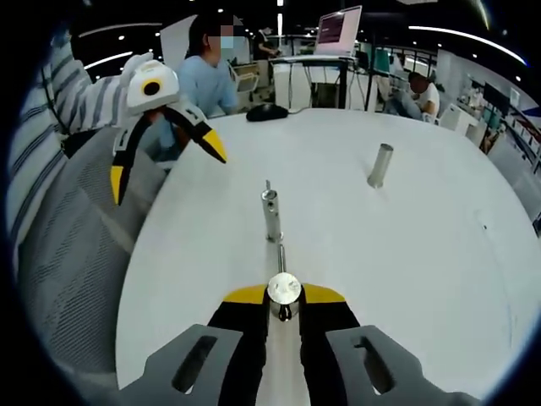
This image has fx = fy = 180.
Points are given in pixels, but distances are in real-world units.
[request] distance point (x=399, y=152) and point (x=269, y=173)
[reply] About 28.0 cm apart.
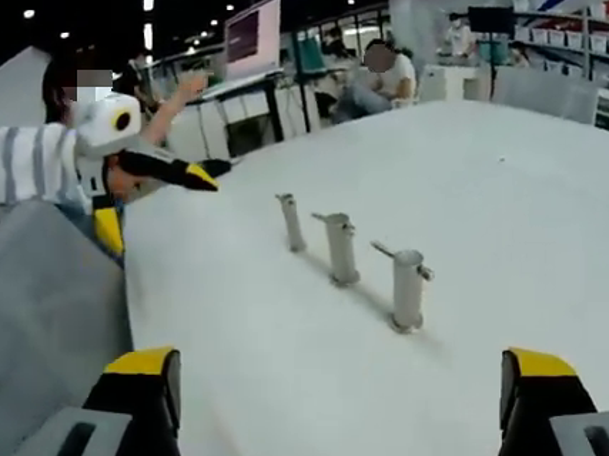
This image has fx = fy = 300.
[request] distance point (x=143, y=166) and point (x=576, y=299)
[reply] About 47.4 cm apart.
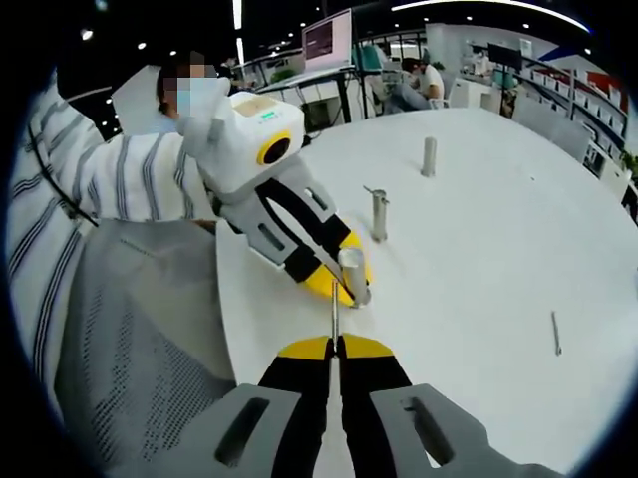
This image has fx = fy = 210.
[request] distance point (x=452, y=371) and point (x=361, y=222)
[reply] About 19.8 cm apart.
